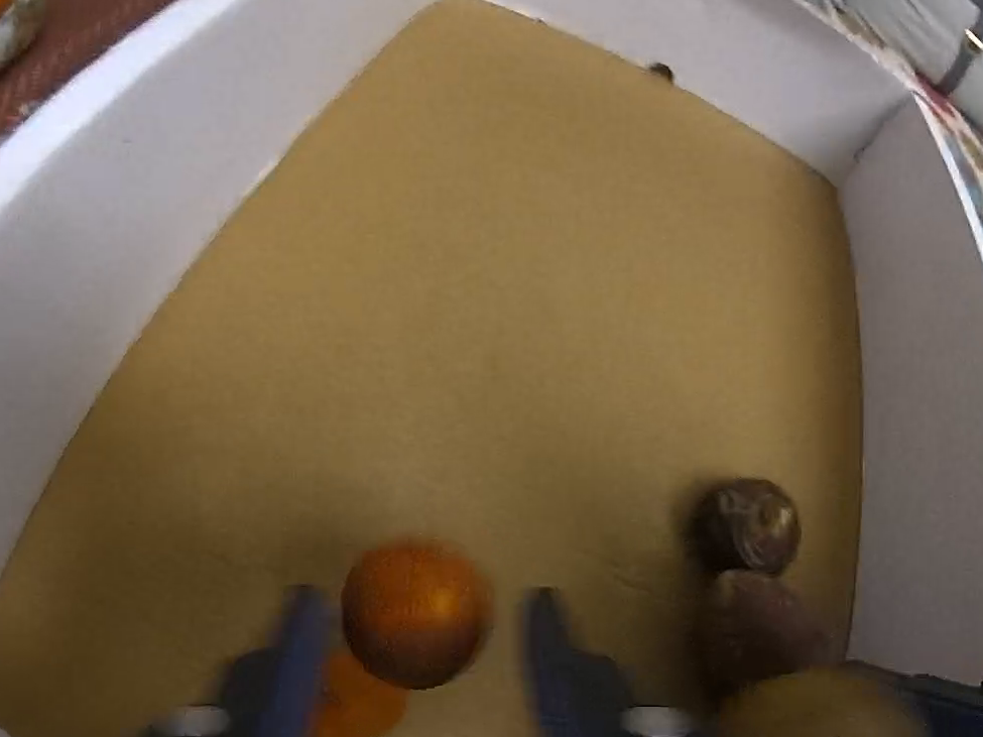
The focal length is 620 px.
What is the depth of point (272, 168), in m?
0.23
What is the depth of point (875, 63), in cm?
24.4
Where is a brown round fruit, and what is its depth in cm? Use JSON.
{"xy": [412, 597], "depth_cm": 10.6}
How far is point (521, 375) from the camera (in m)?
0.21
